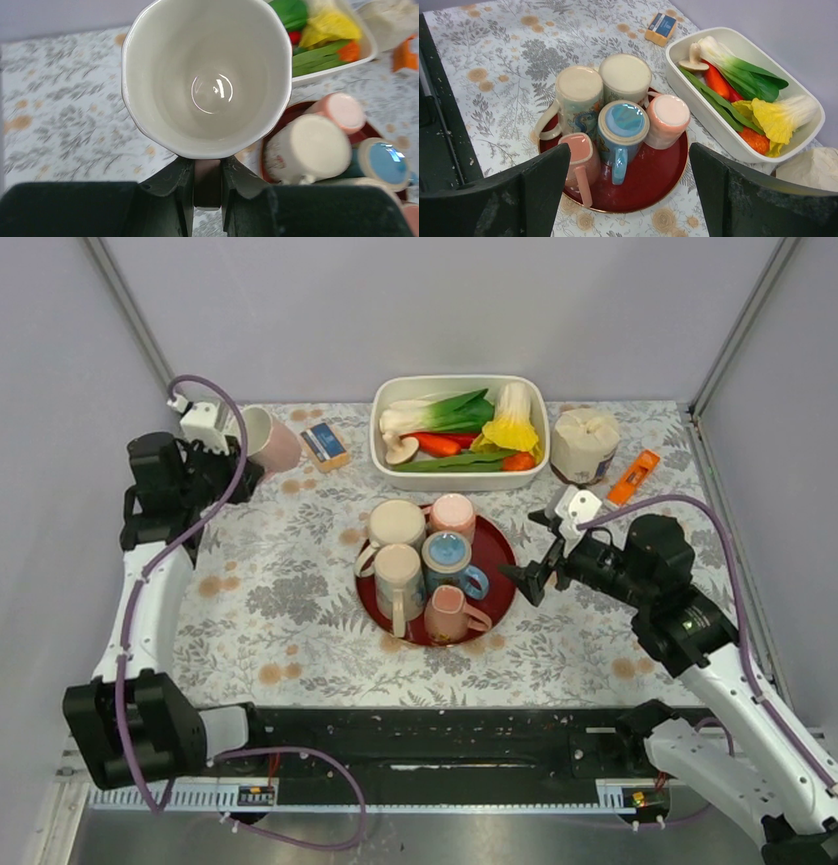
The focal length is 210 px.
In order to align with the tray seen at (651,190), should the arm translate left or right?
For the tray seen at (651,190), it's right.
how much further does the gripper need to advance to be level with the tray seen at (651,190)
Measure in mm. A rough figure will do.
Approx. 79mm.
